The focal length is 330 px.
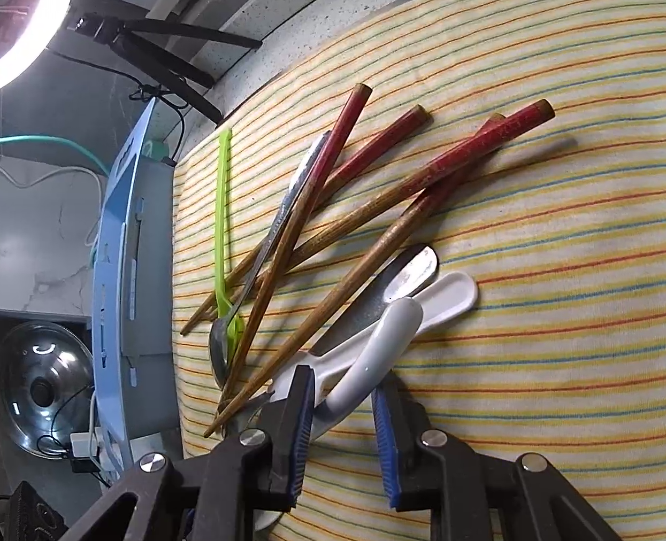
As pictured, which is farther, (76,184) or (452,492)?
(76,184)

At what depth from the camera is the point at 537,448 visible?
0.256 feet

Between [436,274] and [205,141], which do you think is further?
[205,141]

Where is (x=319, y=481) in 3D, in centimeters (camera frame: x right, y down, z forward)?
(-0.7, 10.1, 13.5)

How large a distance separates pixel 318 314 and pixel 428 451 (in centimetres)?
7.5

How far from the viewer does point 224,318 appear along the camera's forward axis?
0.180 metres

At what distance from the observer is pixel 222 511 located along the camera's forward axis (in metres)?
0.051

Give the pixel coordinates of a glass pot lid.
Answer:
(39, 390)

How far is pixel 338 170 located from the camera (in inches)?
5.65

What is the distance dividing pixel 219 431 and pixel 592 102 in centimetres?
26.6

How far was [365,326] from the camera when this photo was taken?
5.06 inches

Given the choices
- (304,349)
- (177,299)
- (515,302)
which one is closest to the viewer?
(515,302)

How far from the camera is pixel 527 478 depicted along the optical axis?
0.187 ft

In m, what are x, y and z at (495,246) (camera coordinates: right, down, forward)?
(0.053, -0.009, 0.099)

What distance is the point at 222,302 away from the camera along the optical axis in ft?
0.621

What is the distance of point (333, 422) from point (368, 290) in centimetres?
5.3

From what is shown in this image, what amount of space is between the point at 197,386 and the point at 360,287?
0.155 meters

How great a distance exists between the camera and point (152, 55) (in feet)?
0.822
